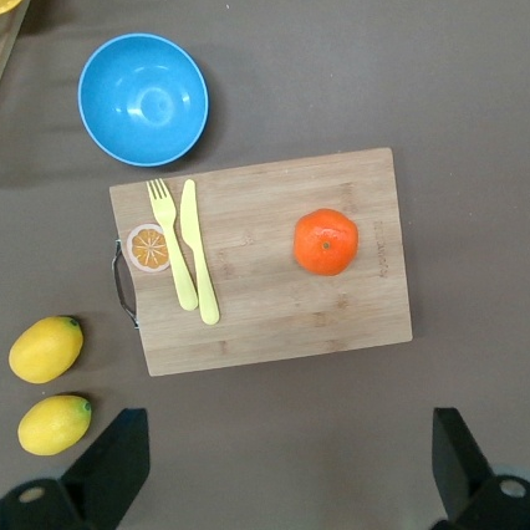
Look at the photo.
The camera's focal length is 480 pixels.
### I want to touch the orange at (325,234). How should I move, in my own frame? Use a full sentence.
Relative to the jaws and in their own frame, the orange at (325,234) is 13 mm right, 34 mm up and 352 mm forward.

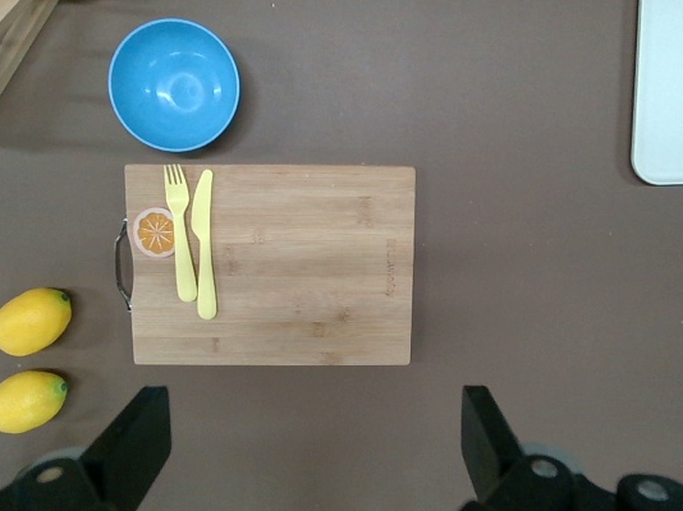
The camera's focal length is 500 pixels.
### I want to touch the orange at (155,222). How should I move, in my own frame? Use a full sentence.
Relative to the jaws and in their own frame, the orange at (155,222) is 209 mm left, 13 mm up and 398 mm forward.

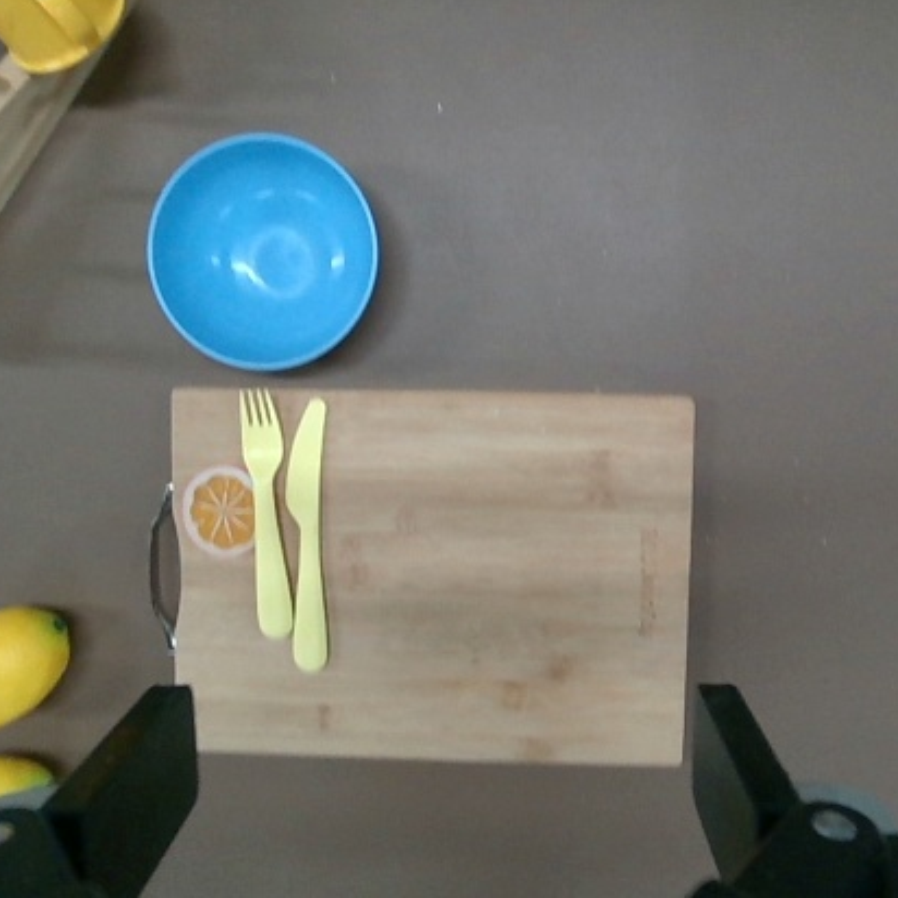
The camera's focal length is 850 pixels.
### I want to touch the blue bowl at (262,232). How should I move, in my own frame? Use a full sentence.
Relative to the jaws and in their own frame, the blue bowl is 137 mm left, 125 mm up and 372 mm forward.

